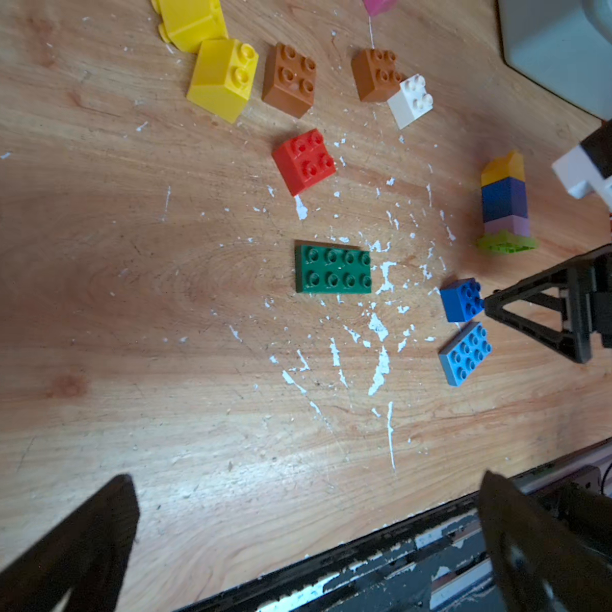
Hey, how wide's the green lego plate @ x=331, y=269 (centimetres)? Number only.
3
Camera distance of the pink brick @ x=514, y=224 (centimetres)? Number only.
35
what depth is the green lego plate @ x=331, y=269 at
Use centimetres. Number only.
25
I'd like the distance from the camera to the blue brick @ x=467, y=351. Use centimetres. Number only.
32
